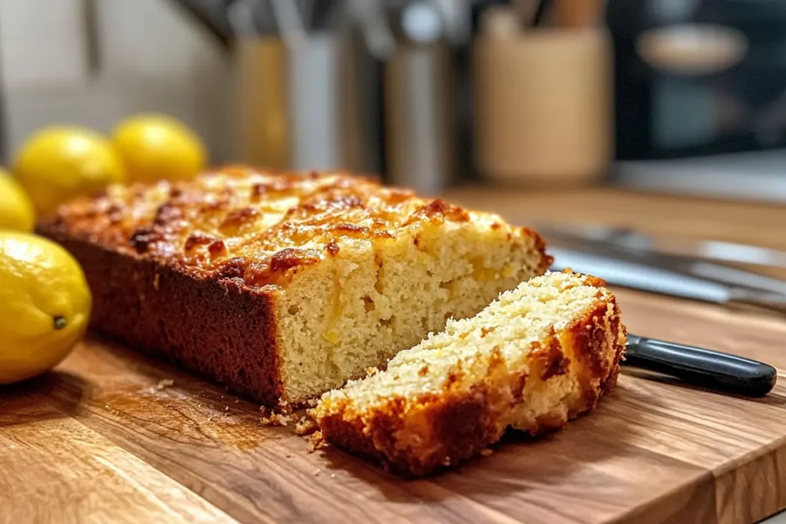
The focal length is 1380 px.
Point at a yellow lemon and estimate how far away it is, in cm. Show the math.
Location: (65, 166)
Opposite edges: (14, 175), (118, 156)
Apparent size = sqrt((118 - 14)^2 + (175 - 156)^2) = 106 px
Actual size: about 6.2 cm
Distance from the camera = focal length * actual size / apparent size = 1380 * 6.2 / 106 = 80.7 cm
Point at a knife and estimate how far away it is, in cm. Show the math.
Location: (701, 367)
Opposite edges: (625, 350), (774, 384)
Apparent size = sqrt((774 - 625)^2 + (384 - 350)^2) = 153 px
Actual size: about 5.9 cm
Distance from the camera = focal length * actual size / apparent size = 1380 * 5.9 / 153 = 53.2 cm
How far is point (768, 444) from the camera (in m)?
0.486
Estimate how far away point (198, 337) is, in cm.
59.1
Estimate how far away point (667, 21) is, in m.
0.982
